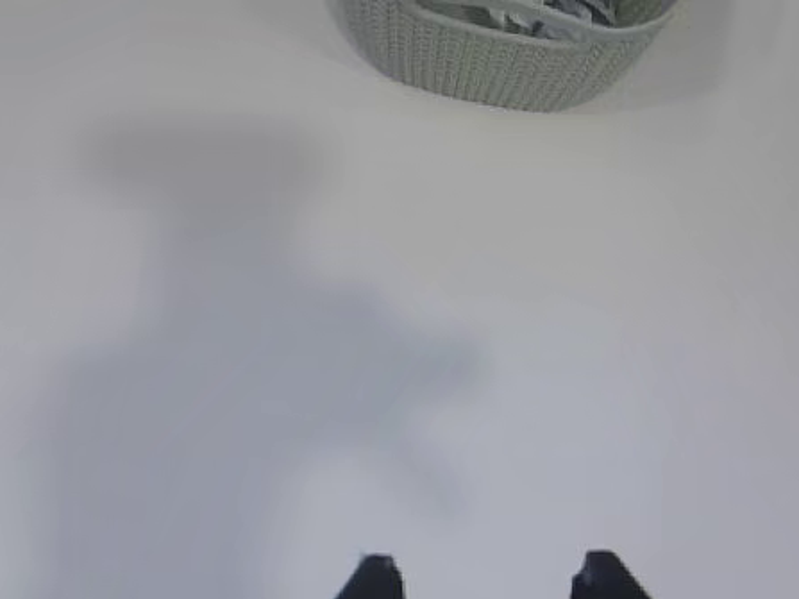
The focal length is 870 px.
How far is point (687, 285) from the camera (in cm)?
42.6
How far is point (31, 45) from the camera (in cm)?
39.9
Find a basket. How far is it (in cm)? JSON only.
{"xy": [490, 43], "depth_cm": 35.7}
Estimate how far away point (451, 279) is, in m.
0.41
